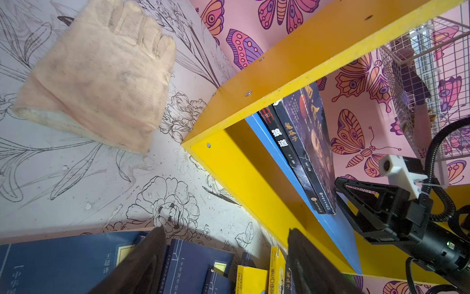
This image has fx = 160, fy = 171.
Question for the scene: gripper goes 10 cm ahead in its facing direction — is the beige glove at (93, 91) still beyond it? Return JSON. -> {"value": true}
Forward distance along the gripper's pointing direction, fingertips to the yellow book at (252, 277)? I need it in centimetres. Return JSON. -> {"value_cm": 8.4}
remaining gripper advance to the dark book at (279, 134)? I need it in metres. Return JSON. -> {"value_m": 0.137}
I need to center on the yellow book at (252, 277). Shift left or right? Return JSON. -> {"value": "right"}
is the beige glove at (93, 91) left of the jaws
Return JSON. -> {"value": true}
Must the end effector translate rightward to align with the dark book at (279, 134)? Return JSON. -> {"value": true}
